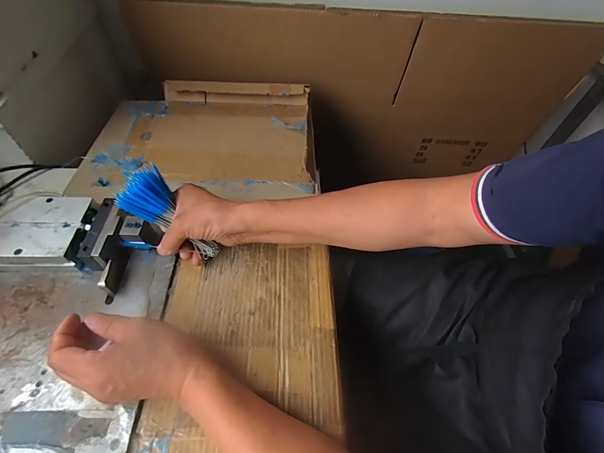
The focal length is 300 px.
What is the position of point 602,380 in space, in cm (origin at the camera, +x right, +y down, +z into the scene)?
(19.9, 10.2, 20.1)

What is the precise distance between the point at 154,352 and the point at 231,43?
0.647 m

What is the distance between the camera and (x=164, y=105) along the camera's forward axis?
2.148ft

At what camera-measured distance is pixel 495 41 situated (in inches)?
24.96

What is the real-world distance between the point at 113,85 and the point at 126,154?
14.45 inches

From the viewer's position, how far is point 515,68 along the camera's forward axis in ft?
2.253

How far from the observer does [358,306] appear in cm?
48.6

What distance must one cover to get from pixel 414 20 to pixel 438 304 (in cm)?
54.7

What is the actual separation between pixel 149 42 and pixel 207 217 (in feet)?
1.743

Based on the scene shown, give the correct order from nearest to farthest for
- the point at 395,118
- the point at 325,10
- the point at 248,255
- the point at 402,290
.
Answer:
the point at 248,255 → the point at 402,290 → the point at 325,10 → the point at 395,118

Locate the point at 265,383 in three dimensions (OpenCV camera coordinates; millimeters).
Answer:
(-41, 175, 337)

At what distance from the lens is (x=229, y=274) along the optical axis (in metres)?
0.416

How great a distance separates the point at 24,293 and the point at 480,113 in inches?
39.46

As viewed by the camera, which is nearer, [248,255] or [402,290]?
[248,255]

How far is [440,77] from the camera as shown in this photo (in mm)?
718

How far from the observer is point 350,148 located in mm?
934

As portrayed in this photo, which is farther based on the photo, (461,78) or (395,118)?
(395,118)

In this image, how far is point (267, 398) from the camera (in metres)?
0.328

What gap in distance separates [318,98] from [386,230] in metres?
0.548

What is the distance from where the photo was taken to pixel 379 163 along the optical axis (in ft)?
3.212

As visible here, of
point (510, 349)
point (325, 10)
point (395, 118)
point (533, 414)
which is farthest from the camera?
point (395, 118)

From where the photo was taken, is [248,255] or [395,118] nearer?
[248,255]

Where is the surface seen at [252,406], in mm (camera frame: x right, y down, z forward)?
(-47, 169, 285)
